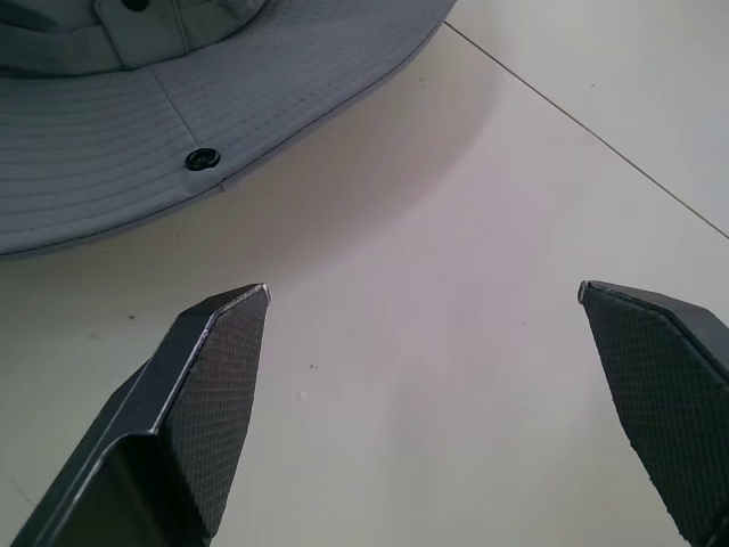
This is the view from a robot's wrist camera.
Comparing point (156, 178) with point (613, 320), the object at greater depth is point (156, 178).
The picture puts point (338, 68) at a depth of 0.158 meters.
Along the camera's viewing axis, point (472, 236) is 0.202 meters out.
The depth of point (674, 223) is 0.230 meters.
